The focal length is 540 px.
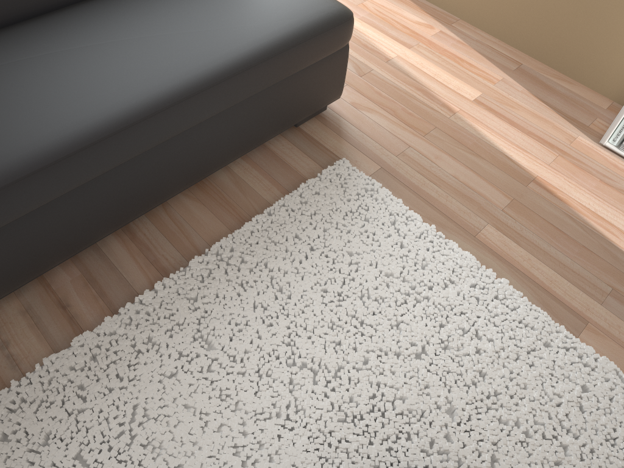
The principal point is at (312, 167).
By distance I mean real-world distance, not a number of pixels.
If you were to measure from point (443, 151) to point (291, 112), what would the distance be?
61 cm

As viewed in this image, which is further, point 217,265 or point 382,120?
point 382,120

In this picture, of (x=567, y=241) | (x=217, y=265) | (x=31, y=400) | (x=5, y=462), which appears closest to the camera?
(x=5, y=462)

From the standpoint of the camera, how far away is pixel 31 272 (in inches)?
58.0

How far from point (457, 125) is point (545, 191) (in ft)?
1.40

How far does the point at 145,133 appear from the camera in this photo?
1.44m

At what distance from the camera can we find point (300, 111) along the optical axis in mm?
1982

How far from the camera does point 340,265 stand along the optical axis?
64.7 inches

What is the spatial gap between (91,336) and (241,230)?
1.71ft

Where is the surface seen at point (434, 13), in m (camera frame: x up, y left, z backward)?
(0.80, -0.63, -2.77)

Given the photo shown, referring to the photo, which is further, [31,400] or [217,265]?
[217,265]

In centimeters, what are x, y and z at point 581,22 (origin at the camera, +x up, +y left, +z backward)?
(63, -116, -232)

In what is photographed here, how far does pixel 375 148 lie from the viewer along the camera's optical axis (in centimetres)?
205

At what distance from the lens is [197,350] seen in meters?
1.43

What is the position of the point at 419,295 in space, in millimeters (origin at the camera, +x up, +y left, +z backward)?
(-385, -324, -1618)

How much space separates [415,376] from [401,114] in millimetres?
1099

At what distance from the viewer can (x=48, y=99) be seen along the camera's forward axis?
54.9 inches

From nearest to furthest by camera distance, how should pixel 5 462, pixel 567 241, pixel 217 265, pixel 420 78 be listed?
1. pixel 5 462
2. pixel 217 265
3. pixel 567 241
4. pixel 420 78

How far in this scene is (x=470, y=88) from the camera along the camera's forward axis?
2357mm

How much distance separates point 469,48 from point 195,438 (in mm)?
2049

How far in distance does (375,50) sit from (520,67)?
26.7 inches

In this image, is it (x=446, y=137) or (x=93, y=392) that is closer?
(x=93, y=392)

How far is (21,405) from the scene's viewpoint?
1299 millimetres
